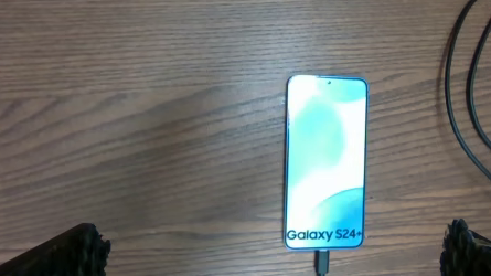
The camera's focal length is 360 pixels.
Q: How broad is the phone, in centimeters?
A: About 7.3 cm.
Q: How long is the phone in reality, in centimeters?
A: About 15.8 cm.
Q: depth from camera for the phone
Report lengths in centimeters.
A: About 32.9 cm.
